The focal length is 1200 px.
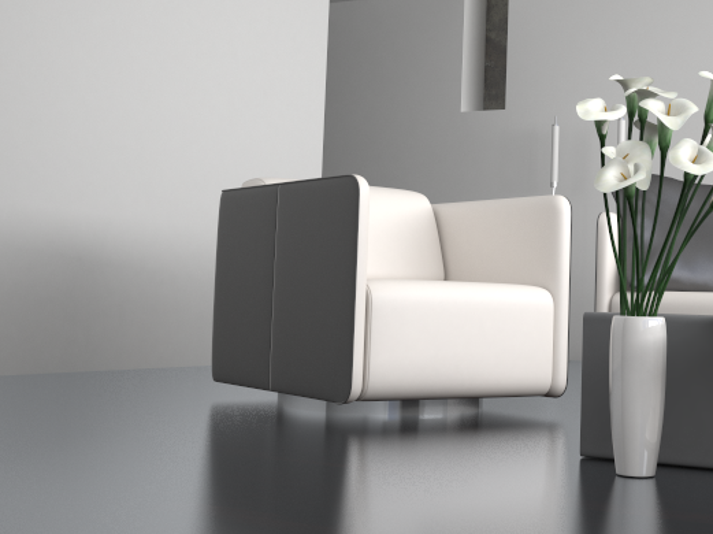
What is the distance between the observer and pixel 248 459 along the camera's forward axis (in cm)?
249

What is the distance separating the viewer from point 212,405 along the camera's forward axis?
362cm

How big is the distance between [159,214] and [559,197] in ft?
7.24

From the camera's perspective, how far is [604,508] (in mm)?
1971

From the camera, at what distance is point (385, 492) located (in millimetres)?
2105

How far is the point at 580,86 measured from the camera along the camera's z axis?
6.92 m

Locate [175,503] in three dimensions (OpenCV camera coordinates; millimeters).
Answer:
(-281, 371, 1969)

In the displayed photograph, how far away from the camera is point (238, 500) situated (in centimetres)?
200

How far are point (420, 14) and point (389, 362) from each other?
4708 mm

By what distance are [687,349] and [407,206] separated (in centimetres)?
170

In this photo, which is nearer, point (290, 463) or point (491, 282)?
point (290, 463)

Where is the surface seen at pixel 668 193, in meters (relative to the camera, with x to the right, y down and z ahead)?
(1.14, -0.27, 4.32)

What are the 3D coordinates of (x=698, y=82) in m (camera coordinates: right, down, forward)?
(1.90, -1.02, 6.51)

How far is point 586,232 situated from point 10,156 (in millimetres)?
3444

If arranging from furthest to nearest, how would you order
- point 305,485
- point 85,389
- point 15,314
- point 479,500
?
point 15,314, point 85,389, point 305,485, point 479,500

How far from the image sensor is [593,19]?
271 inches

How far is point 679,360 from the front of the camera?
2488mm

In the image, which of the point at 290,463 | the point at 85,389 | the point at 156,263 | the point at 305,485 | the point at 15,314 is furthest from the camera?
the point at 156,263

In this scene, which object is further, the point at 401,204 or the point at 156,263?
the point at 156,263

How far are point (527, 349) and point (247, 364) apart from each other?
85 cm

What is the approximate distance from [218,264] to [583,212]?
11.3ft

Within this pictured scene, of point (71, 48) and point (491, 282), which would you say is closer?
point (491, 282)

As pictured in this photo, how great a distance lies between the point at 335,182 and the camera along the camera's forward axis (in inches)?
130
